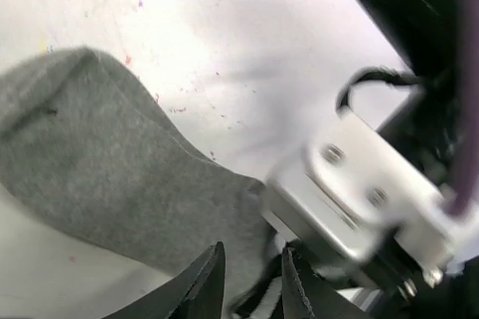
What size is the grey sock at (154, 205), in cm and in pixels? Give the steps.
Actual span: about 18.2 cm
Edge pixels: (3, 75), (248, 286)
Span in the image = sqrt((248 - 3)^2 + (286 - 75)^2) = 323 px
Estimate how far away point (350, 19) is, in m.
0.479
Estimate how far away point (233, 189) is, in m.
0.276
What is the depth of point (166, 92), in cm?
24.5
